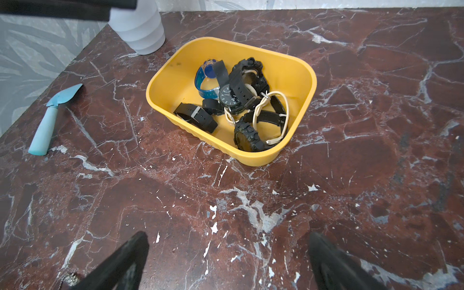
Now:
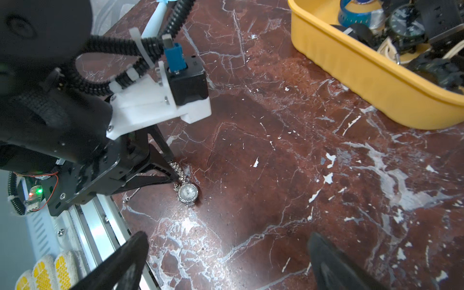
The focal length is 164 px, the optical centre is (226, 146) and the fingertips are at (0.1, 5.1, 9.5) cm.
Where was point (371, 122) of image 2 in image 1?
[234, 168]
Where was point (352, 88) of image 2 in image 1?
[215, 147]
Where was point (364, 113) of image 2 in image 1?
[229, 162]
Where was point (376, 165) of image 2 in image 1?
[243, 202]
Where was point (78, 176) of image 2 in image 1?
out of view
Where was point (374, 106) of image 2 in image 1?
[232, 157]
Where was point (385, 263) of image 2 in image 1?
[263, 285]
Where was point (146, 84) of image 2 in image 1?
out of view
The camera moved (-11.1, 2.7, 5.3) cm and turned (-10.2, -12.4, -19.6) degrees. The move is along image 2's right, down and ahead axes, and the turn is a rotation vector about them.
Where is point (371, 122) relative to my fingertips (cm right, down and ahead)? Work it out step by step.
In image 1: (234, 168)
Lens distortion: small
With the camera's turn undone = (234, 168) rotated by (10.2, 12.4, 19.6) degrees = (267, 147)
Disparity in x = 267 - 371 = -104 px
Pixels from centre = 267 - 226 = 41 px
Depth = (focal length × move right - pixels from centre × move ahead) / disparity = (164 × (-11.1) - 41 × 5.3) / (-104) = (-1820.4 - 217.3) / (-104) = -2037.7 / (-104) = 19.6 cm
Right of the camera ≈ 17.4 cm
Down from the camera ≈ -2.7 cm
Offset = (right, down, depth) - fingertips = (17.4, -2.7, 19.6) - (0.1, 5.1, 9.5) = (17.3, -7.8, 10.1) cm
Between the fingers? no
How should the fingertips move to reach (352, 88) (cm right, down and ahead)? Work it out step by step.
In image 1: (215, 147)
Lens distortion: small
With the camera's turn undone = (215, 147) rotated by (10.2, 12.4, 19.6) degrees = (256, 120)
Disparity in x = 256 - 352 = -96 px
Pixels from centre = 256 - 226 = 30 px
Depth = (focal length × move right - pixels from centre × move ahead) / disparity = (164 × (-11.1) - 30 × 5.3) / (-96) = (-1820.4 - 159) / (-96) = -1979.4 / (-96) = 20.6 cm
Right of the camera ≈ 15.9 cm
Down from the camera ≈ -6.8 cm
Offset = (right, down, depth) - fingertips = (15.9, -6.8, 20.6) - (0.1, 5.1, 9.5) = (15.8, -11.9, 11.1) cm
Between the fingers? no
